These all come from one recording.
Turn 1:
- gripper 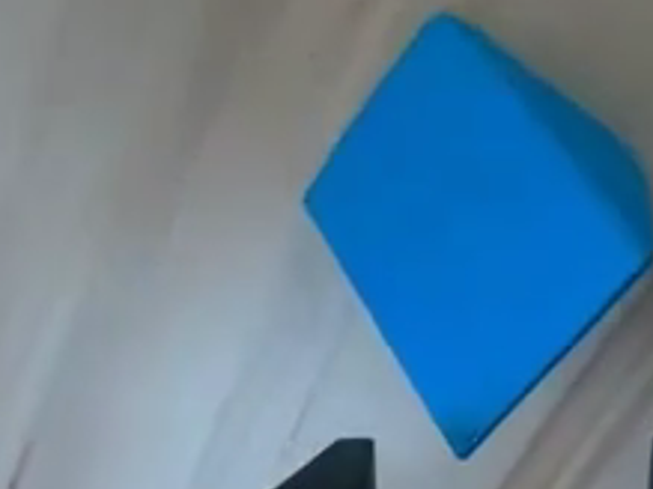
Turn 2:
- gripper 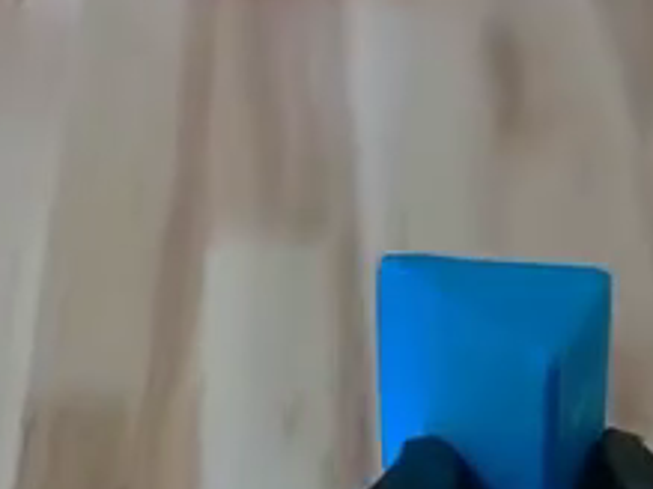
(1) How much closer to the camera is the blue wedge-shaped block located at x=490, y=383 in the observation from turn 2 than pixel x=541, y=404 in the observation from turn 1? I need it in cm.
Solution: 2.9cm
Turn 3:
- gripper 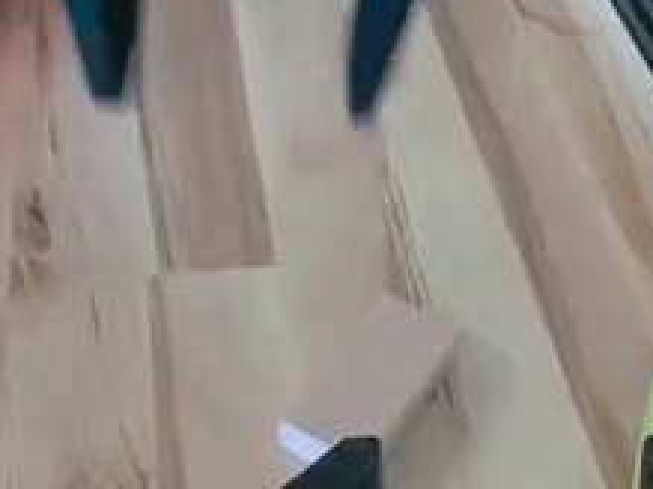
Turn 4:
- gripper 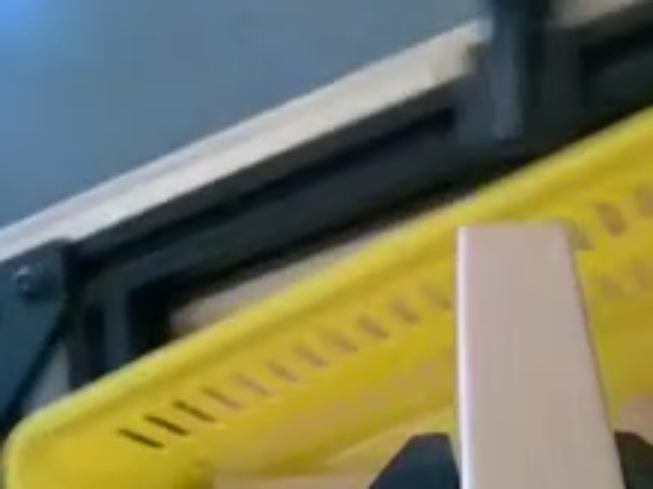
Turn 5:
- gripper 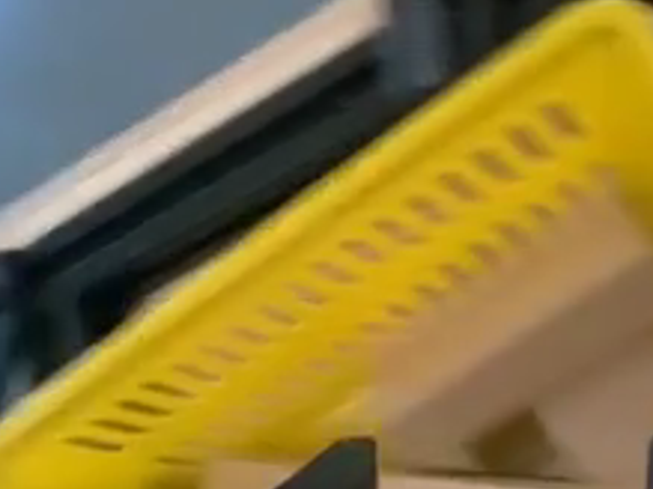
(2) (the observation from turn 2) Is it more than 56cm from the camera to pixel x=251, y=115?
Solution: nope
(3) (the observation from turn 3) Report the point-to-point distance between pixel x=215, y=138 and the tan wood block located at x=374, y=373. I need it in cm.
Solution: 13.3cm
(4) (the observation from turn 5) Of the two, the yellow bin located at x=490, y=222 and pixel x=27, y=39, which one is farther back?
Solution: pixel x=27, y=39
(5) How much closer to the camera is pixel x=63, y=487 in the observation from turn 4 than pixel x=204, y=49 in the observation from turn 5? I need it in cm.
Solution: 123.6cm
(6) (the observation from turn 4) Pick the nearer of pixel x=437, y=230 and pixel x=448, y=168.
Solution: pixel x=437, y=230
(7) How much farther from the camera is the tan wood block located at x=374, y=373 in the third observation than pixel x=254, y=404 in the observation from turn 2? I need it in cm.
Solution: 4.7cm
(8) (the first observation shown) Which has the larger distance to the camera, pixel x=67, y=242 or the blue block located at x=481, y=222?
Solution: pixel x=67, y=242
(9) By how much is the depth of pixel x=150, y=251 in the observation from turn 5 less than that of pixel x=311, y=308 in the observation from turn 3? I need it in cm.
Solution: 10.1cm
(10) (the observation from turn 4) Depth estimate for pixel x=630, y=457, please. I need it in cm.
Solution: 9.3cm
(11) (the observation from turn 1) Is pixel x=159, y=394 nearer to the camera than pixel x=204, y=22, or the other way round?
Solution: pixel x=204, y=22
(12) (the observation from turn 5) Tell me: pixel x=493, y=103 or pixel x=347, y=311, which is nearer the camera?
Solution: pixel x=493, y=103
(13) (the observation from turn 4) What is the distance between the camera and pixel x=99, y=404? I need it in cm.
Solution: 19.2cm
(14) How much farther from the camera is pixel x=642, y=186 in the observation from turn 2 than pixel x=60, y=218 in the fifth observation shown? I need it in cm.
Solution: 4.8cm
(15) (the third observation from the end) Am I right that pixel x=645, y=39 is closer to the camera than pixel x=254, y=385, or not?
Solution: nope
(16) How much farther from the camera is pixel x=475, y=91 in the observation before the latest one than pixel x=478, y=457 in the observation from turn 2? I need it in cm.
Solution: 10.3cm
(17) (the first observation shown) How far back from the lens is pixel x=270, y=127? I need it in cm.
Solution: 12.1cm
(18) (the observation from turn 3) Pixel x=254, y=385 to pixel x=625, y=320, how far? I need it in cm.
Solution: 13.3cm
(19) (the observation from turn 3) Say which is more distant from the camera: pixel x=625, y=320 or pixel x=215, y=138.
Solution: pixel x=215, y=138
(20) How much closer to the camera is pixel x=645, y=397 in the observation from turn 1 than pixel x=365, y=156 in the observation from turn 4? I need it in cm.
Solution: 10.6cm
